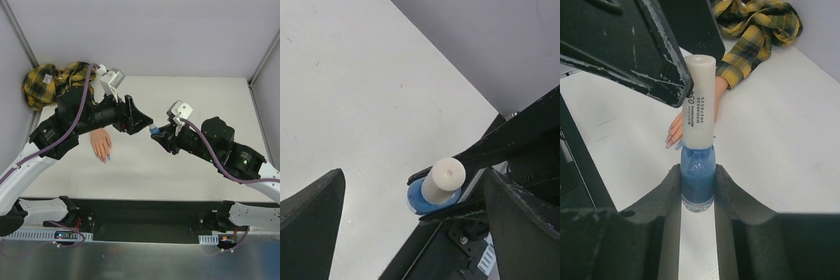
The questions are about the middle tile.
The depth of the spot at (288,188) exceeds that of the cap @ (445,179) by 33.2cm.
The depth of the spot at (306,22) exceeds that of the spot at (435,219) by 44.3cm.
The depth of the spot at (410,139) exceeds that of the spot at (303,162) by 12.0cm.
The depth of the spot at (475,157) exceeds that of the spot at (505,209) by 9.4cm.
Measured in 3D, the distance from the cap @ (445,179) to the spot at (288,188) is 40.2cm.
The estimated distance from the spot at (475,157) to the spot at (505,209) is 9.4cm.
